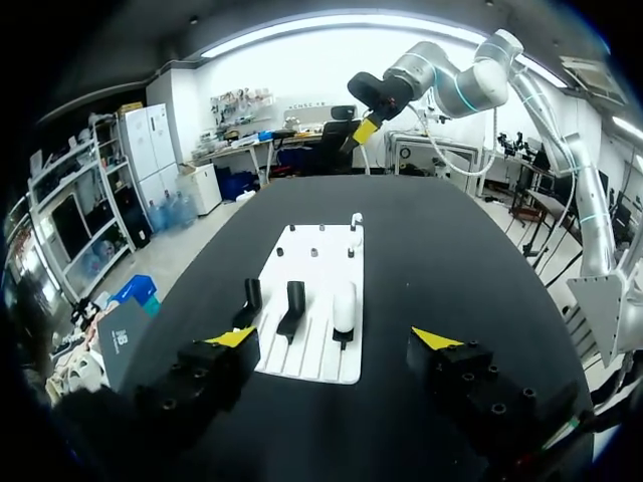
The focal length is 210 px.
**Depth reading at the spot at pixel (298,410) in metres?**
0.17

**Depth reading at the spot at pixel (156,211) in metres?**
2.07

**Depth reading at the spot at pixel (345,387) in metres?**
0.19

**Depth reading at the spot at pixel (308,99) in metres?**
2.43

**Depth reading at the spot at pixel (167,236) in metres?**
2.12

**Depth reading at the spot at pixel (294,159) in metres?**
2.47

